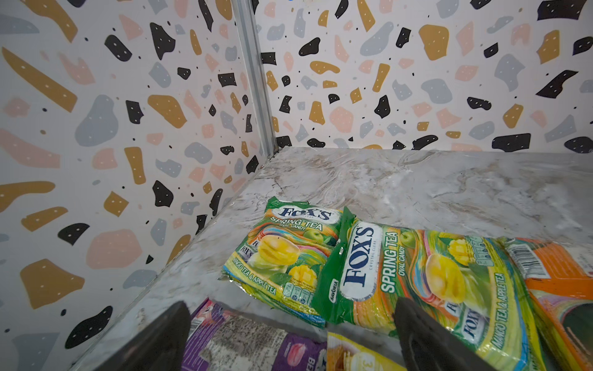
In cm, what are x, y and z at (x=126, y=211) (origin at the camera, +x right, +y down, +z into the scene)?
(-23.2, 2.1, 28.9)

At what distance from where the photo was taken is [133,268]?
0.995 ft

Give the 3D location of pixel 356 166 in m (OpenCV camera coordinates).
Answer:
(0.133, -0.055, 0.427)

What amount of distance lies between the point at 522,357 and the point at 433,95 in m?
0.42

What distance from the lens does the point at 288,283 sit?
8.01 inches

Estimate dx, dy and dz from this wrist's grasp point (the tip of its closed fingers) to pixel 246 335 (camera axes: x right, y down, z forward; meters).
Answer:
(-0.038, 0.058, 0.078)

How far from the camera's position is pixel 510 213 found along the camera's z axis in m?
0.27

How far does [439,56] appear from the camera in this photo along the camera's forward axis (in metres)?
0.39

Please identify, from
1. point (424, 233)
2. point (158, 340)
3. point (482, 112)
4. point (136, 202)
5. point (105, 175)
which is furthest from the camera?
point (482, 112)

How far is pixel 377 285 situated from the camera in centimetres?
18.2

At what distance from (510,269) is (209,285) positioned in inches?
12.07

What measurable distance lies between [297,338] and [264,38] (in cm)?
53.9

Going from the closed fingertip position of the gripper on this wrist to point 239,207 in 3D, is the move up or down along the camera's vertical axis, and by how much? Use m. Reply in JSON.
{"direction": "up", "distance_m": 0.031}

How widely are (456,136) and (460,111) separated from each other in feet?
0.16

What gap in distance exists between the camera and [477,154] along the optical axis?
0.40 m

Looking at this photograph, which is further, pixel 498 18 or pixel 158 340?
pixel 498 18

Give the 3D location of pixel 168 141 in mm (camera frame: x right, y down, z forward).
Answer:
(-201, -81, 338)

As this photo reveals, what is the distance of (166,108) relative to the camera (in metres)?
0.33

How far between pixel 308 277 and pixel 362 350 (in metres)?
0.07

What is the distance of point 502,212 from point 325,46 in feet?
1.35

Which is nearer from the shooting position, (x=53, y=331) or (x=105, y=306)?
(x=53, y=331)

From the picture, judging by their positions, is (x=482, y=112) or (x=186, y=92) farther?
(x=482, y=112)

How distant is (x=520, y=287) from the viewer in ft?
0.56

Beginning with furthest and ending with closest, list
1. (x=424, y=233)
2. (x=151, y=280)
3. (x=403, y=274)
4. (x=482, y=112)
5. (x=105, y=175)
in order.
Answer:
(x=482, y=112)
(x=151, y=280)
(x=105, y=175)
(x=424, y=233)
(x=403, y=274)

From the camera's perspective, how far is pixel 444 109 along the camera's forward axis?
0.42 metres

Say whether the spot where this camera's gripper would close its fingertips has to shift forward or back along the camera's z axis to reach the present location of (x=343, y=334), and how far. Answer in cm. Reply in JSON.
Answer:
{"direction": "forward", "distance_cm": 9.4}

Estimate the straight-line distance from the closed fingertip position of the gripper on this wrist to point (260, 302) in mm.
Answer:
147
